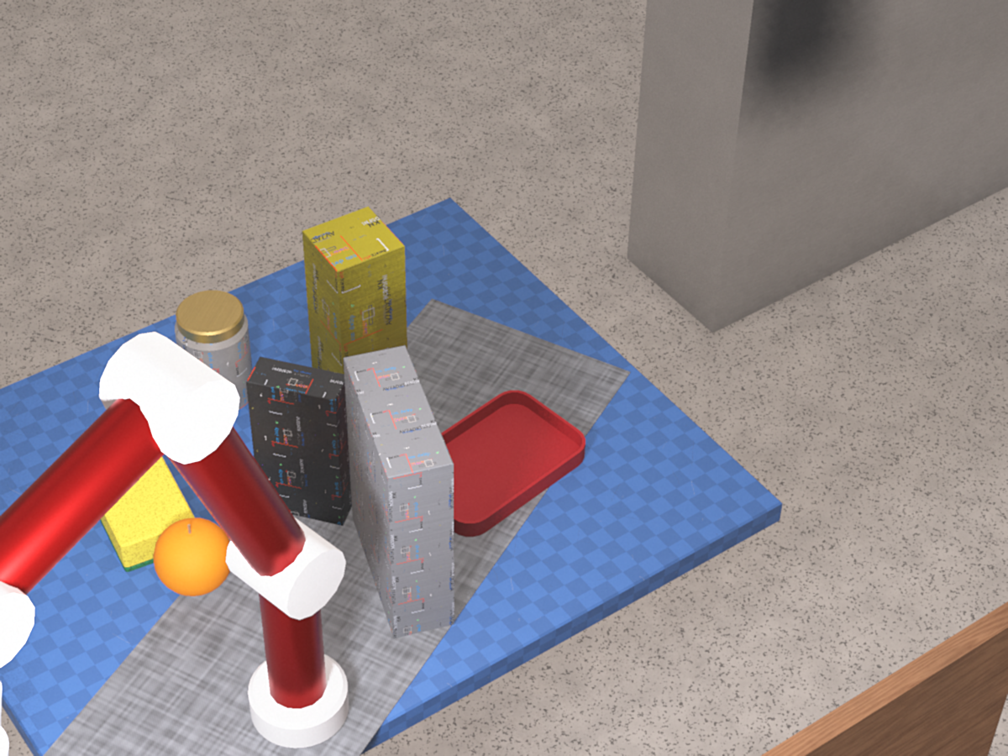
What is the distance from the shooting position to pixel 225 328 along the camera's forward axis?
74.53 inches

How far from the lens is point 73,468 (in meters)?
1.302

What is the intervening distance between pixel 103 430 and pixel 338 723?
18.52 inches

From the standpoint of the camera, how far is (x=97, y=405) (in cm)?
197.7

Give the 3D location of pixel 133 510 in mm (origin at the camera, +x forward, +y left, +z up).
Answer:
(1822, 347, -124)

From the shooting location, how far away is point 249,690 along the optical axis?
5.510 feet

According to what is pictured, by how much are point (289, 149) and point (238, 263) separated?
32.5 centimetres

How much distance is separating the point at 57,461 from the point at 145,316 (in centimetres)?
192.7

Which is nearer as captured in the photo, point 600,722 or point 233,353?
point 233,353

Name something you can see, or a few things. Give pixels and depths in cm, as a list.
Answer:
- tray (507, 459): 192.5 cm

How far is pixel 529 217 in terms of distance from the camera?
11.198ft

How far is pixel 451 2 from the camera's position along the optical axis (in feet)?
12.802

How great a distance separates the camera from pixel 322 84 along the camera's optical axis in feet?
12.109

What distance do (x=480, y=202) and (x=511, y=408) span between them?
150.3 centimetres

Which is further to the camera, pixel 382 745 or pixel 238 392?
pixel 382 745

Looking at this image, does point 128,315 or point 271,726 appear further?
point 128,315

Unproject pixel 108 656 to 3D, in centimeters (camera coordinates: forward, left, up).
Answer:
(174.6, 35.6, -25.1)

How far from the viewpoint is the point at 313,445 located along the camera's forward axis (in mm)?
1793
